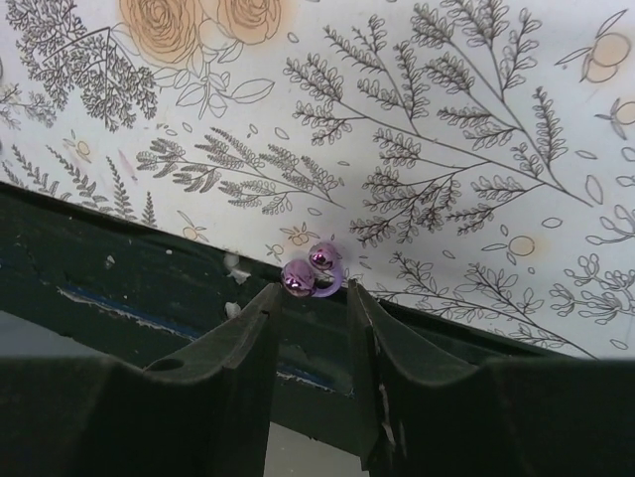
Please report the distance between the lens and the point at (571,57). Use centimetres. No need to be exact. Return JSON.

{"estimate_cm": 12}

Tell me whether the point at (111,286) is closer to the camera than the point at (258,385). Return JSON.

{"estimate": false}

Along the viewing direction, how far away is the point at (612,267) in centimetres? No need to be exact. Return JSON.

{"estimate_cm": 14}

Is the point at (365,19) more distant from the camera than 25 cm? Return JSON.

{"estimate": false}

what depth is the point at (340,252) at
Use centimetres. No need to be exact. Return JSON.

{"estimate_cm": 18}

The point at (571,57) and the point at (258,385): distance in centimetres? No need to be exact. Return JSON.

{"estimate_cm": 13}

